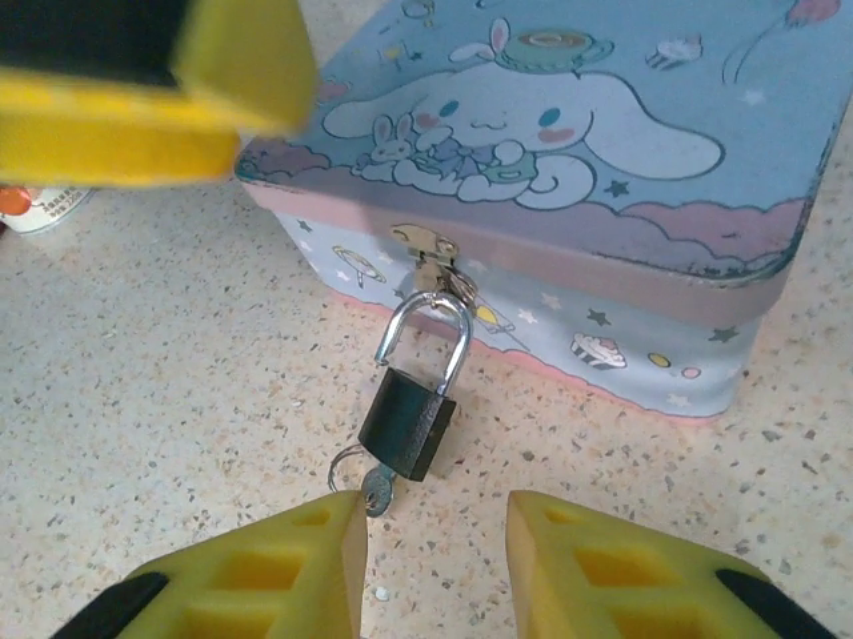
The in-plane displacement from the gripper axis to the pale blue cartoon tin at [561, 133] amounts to 0.03m right and 0.06m up.
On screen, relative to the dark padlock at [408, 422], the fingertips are lower.
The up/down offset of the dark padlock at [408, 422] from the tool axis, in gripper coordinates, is 0.03m down.
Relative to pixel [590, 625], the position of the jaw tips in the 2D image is higher.
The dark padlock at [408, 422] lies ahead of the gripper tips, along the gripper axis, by 0.07m.
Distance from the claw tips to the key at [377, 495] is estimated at 0.09m.
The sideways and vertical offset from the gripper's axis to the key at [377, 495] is 0.02m left and 0.06m down.
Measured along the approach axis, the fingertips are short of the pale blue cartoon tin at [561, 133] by 0.08m.
